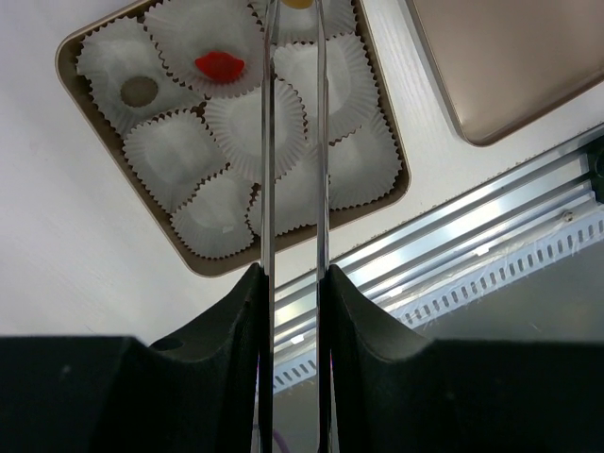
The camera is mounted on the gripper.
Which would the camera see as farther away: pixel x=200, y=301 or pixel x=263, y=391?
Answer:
Pixel x=200, y=301.
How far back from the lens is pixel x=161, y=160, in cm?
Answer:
29.8 centimeters.
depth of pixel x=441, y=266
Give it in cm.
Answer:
38.3 centimeters.
